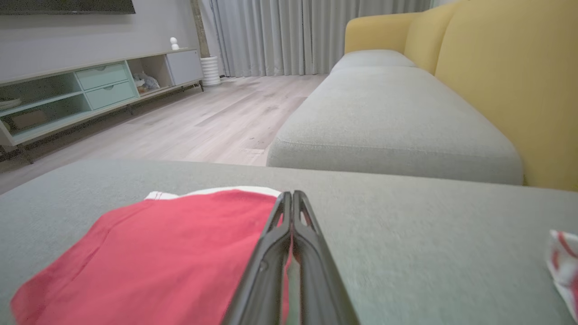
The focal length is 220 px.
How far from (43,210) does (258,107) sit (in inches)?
73.41

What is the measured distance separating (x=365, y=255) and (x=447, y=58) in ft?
4.088

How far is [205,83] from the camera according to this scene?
2.996m

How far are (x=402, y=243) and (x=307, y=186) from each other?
13.4cm

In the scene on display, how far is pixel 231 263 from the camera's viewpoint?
0.150 meters

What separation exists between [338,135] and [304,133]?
8.3 centimetres

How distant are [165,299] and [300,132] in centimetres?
47.0

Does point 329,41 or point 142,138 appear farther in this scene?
point 329,41

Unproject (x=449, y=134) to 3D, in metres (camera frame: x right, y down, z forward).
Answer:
(0.338, -0.098, 0.464)

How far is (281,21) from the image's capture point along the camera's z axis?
306.9cm

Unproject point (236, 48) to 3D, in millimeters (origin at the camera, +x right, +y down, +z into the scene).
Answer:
(-824, -2040, 3417)

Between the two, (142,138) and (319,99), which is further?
(142,138)

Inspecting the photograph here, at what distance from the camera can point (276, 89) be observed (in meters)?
2.609

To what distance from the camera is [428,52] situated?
125.8cm

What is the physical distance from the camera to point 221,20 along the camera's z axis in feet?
10.689

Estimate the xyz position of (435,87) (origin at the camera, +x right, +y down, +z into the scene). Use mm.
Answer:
(518, -331, 780)

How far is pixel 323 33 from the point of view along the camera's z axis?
3010 mm

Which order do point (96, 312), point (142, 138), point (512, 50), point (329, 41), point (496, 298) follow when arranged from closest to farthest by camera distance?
point (96, 312) < point (496, 298) < point (512, 50) < point (142, 138) < point (329, 41)

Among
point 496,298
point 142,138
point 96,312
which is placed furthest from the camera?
point 142,138

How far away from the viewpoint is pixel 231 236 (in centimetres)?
17.5

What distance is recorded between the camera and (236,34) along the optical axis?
3.307 metres

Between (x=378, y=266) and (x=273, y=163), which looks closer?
(x=378, y=266)

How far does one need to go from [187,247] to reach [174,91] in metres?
3.352
